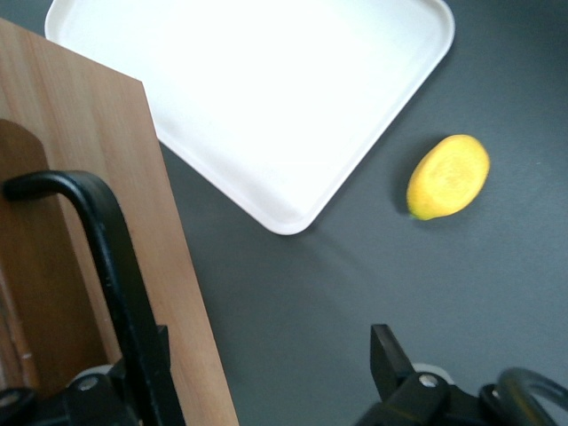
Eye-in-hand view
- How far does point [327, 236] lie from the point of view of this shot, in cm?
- I'd say 37.1 cm.
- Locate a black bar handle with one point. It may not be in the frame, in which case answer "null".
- [107, 240]
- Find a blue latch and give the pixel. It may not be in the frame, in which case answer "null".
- null
